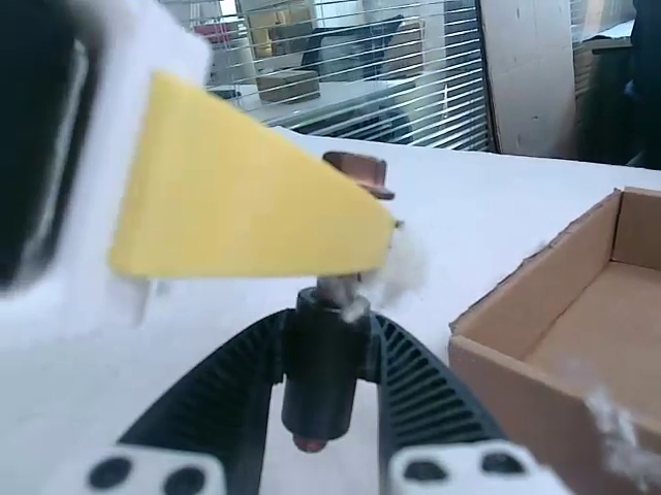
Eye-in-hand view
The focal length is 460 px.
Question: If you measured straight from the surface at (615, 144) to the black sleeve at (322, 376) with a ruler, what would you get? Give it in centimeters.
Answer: 165.5 centimeters.

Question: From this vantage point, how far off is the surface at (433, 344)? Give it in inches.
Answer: 8.7 inches.

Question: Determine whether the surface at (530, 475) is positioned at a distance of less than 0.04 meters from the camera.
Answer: No.

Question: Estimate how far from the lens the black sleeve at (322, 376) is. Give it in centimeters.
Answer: 11.4 centimeters.

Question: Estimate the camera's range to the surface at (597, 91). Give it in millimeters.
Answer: 1447 millimeters.

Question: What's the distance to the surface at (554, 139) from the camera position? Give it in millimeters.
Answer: 1388 millimeters.

